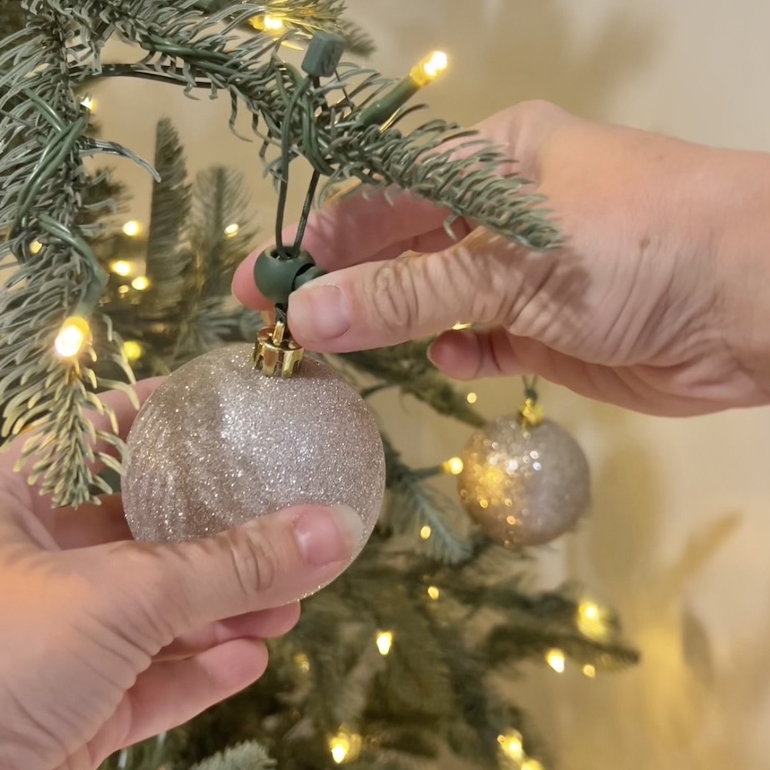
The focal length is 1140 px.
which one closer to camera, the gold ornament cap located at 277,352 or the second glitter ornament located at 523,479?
the gold ornament cap

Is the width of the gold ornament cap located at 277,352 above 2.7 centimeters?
no

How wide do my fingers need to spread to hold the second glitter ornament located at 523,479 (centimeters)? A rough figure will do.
5 centimeters

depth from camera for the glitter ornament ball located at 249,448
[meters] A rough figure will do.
0.29 meters

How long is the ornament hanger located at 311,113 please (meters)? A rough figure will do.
0.08 meters

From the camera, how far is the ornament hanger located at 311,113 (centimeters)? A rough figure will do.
26 centimeters

